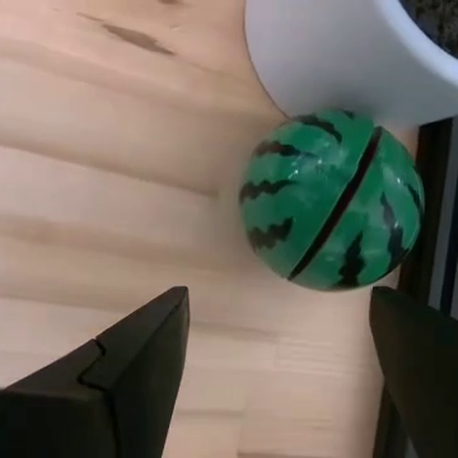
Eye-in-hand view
To line the gripper up with the dark green striped ball at (330, 200), it needs to move 13 millimeters to the right.
For the fingers to point right at the dark green striped ball at (330, 200), the wrist-cam view says move up.
